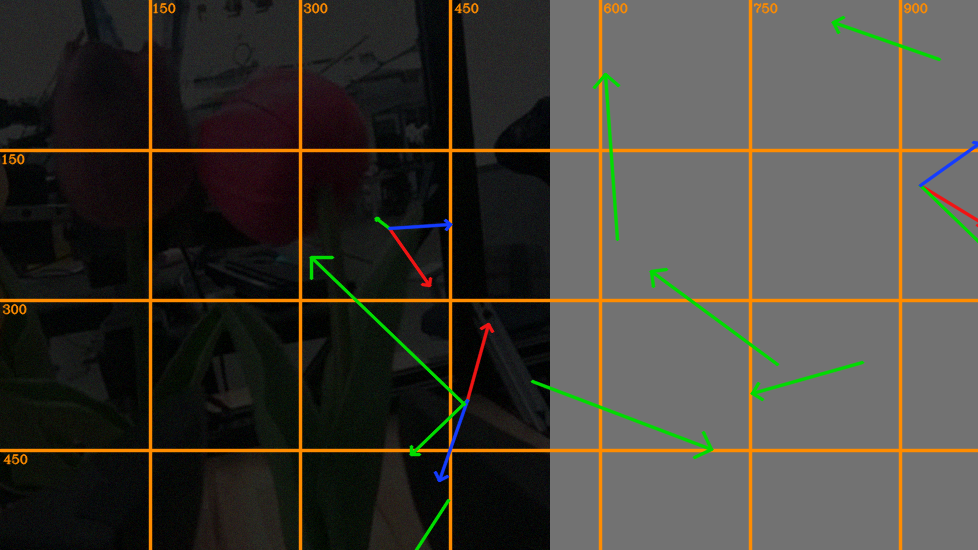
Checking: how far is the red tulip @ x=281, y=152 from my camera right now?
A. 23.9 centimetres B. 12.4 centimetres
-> B. 12.4 centimetres
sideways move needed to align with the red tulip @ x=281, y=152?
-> 0.4 centimetres to the left
